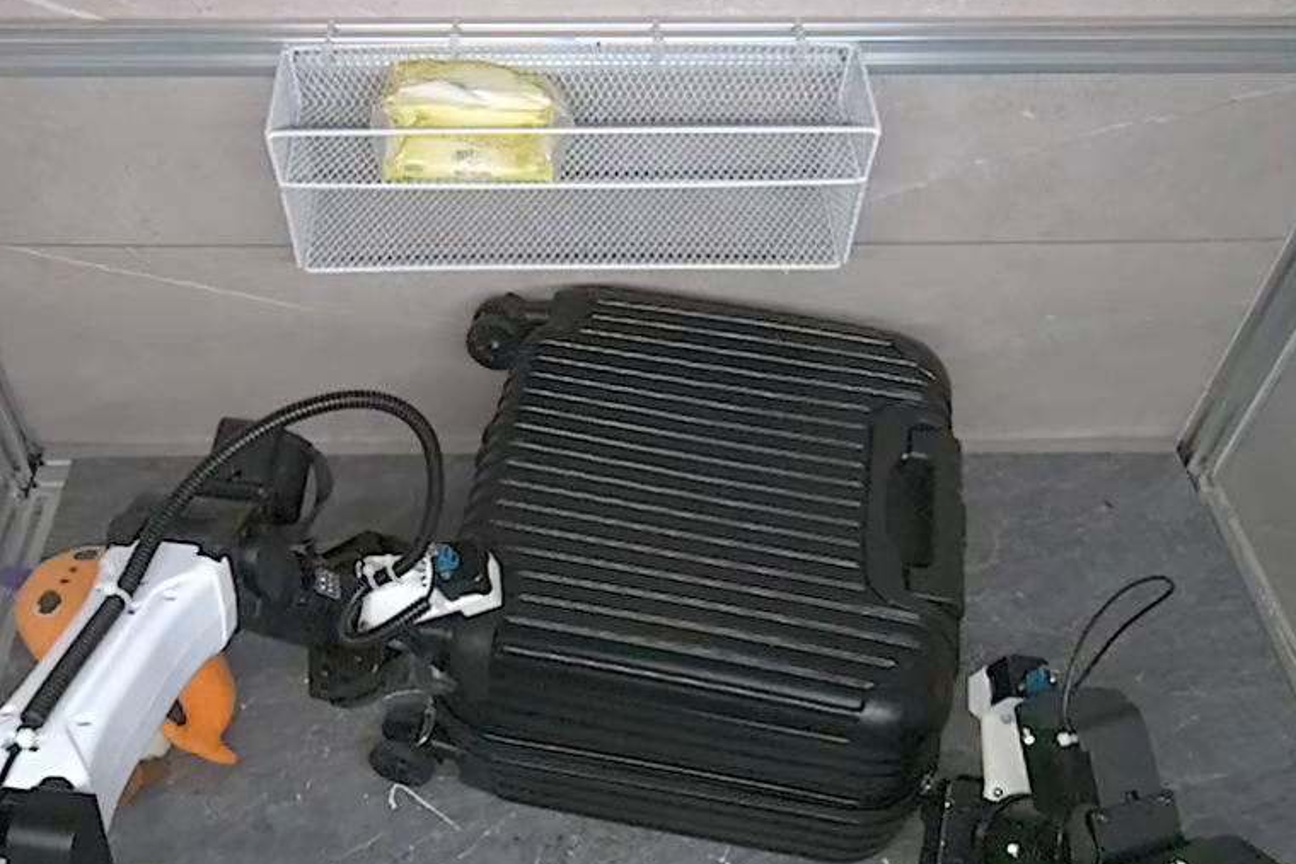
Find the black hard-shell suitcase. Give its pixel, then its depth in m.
(718, 552), 0.886 m
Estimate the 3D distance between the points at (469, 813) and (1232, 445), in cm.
84.8
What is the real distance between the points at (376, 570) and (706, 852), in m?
0.37
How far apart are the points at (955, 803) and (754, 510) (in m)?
0.26
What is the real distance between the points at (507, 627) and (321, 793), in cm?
26.9
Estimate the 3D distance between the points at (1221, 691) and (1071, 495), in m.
0.23
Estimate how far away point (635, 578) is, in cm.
85.9
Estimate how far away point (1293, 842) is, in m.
0.97
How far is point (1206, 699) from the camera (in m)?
1.05
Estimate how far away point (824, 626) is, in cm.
84.4
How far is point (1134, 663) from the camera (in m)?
1.07
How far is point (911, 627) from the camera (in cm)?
85.3
